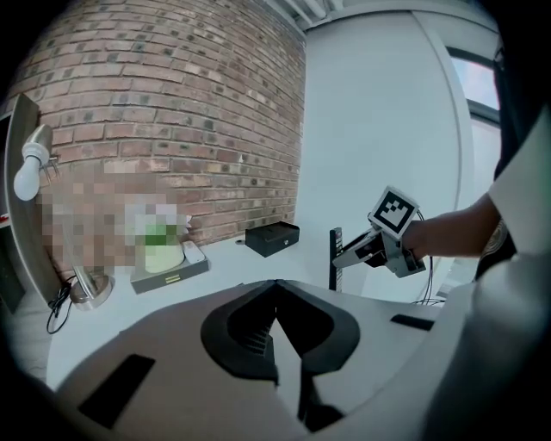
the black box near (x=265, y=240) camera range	0.504 metres.
